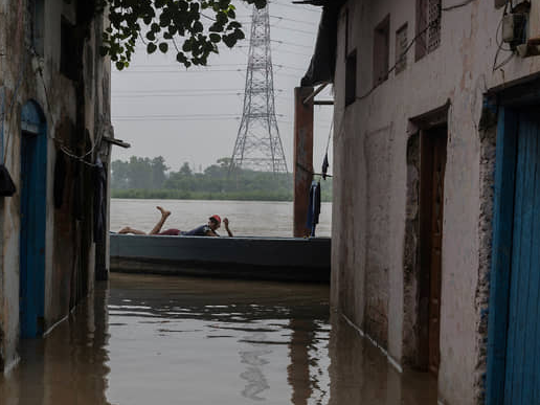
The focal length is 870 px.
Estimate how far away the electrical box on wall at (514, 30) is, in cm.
561.3
